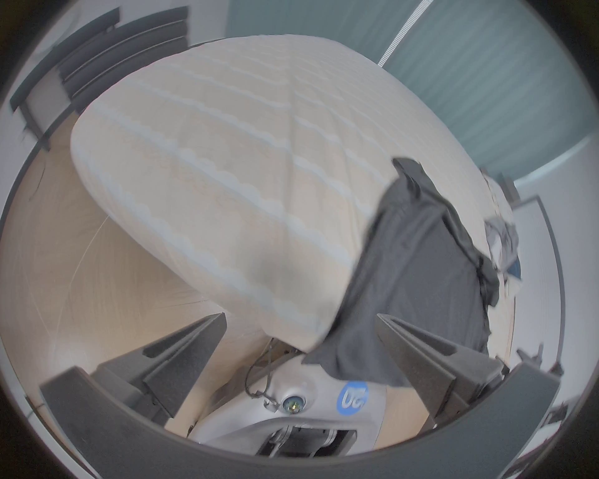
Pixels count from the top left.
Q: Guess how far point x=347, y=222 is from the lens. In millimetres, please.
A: 181 mm, roughly.
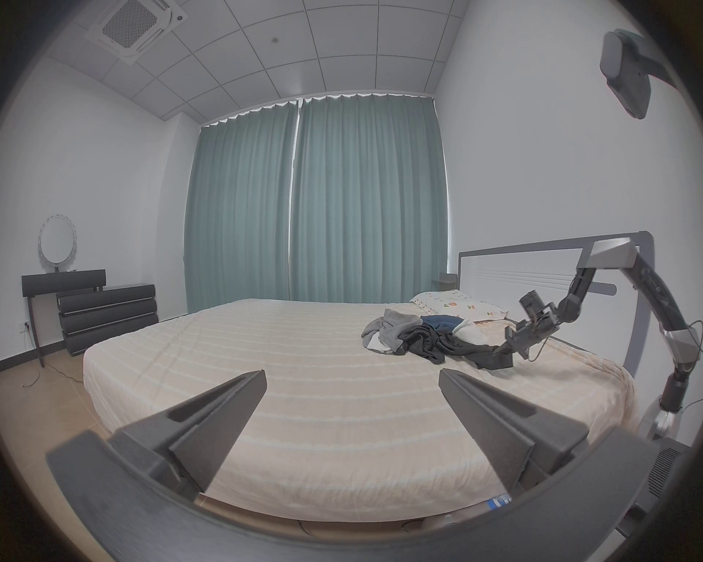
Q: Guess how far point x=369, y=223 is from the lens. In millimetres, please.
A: 1916 mm, roughly.
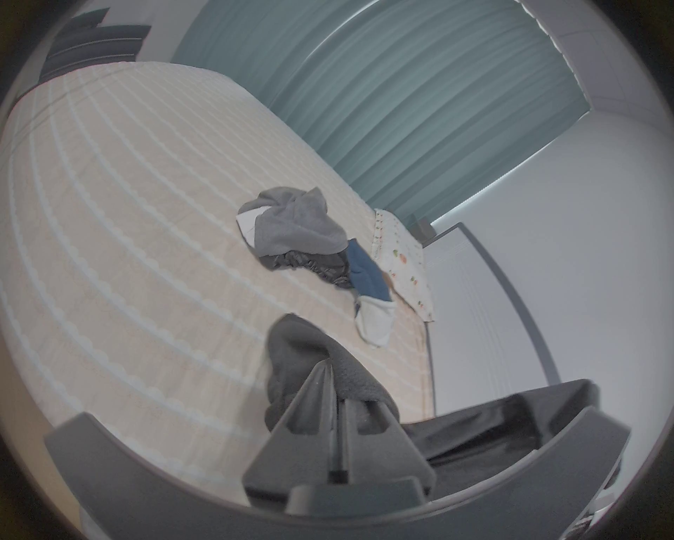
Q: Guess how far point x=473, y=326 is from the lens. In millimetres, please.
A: 616 mm, roughly.
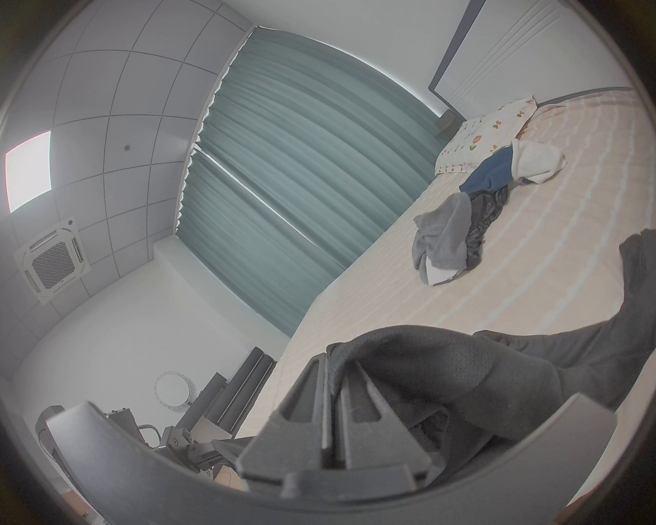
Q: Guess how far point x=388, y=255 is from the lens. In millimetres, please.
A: 890 mm, roughly.
